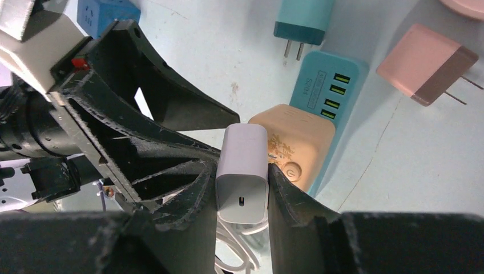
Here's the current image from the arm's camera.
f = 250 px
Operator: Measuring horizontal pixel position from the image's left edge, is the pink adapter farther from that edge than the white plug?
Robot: yes
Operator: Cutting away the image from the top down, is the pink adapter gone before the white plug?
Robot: yes
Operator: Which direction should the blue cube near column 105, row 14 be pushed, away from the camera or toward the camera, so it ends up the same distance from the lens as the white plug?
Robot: toward the camera
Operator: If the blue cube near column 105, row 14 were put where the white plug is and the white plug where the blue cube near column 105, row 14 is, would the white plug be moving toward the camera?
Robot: no
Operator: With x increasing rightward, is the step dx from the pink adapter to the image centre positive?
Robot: no
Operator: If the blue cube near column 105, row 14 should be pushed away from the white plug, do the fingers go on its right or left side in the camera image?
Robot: right
